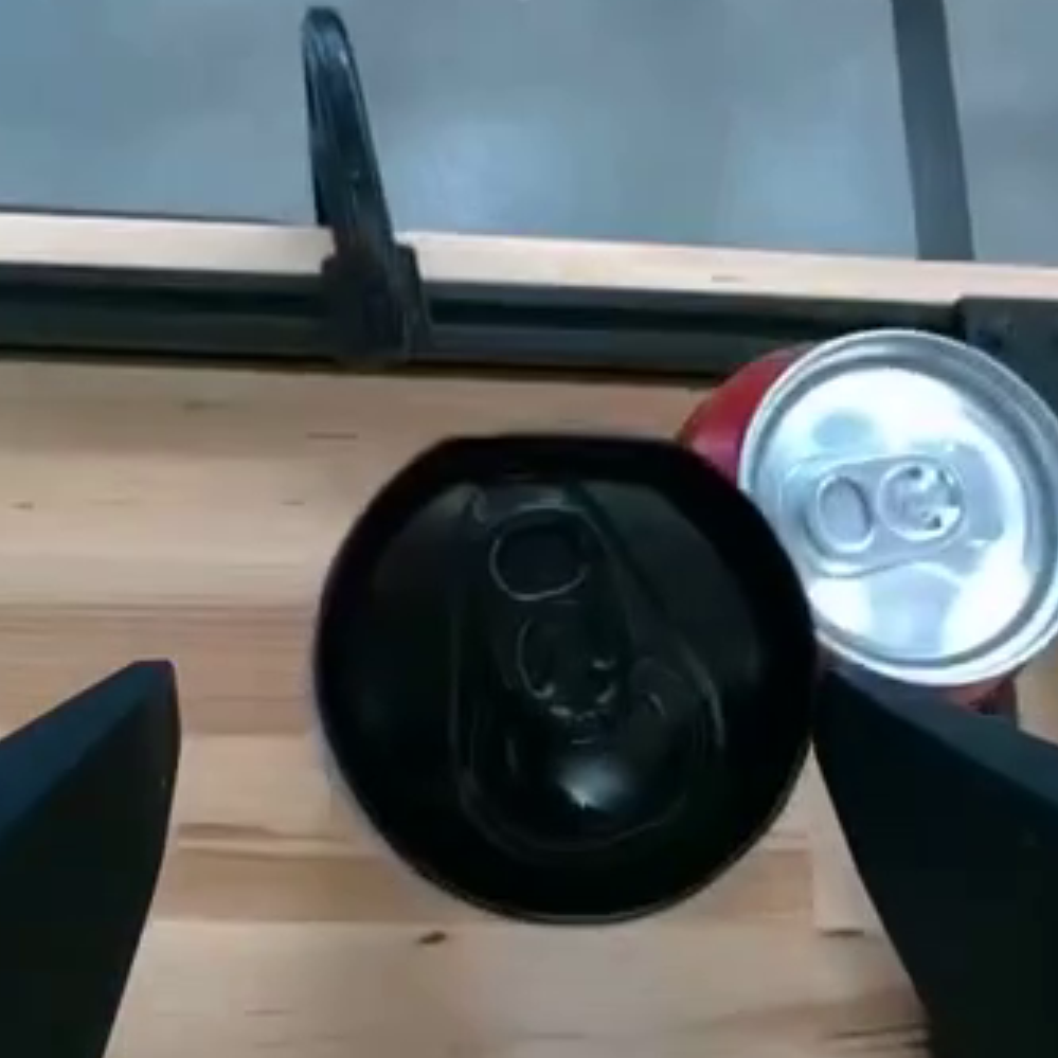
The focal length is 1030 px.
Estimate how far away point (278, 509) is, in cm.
27.1
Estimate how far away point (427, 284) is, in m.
0.270
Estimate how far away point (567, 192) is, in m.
1.269
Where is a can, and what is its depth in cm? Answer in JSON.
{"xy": [897, 449], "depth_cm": 15.6}
